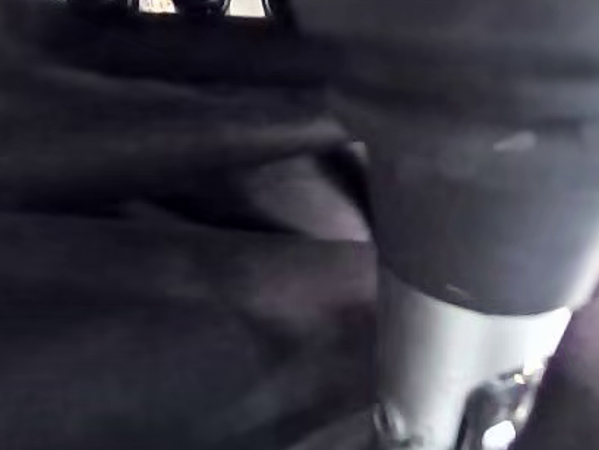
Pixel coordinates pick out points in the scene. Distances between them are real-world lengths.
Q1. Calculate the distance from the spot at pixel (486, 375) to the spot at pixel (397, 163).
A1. 3.8 centimeters

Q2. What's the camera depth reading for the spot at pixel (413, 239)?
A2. 6.3 centimeters

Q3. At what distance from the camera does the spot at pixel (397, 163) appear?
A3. 5.7 centimeters

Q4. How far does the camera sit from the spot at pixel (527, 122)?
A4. 4.8 centimeters

